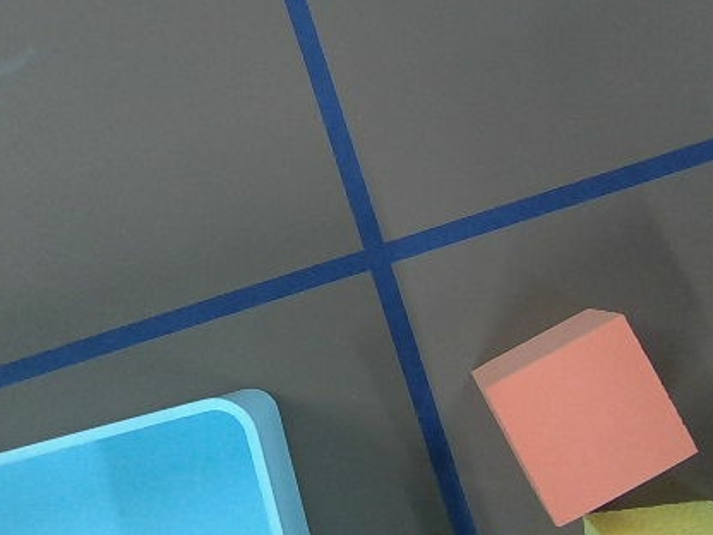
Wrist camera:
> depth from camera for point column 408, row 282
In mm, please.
The depth of point column 408, row 282 is 379 mm.
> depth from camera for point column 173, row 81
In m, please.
Along the camera's viewing axis, point column 173, row 81 is 0.384 m out.
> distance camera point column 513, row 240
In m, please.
Along the camera's viewing axis, point column 513, row 240 is 0.376 m out.
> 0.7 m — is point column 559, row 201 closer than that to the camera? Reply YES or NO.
YES
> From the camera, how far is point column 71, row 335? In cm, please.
Point column 71, row 335 is at a depth of 38.7 cm.
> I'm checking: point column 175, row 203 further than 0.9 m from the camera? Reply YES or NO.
NO
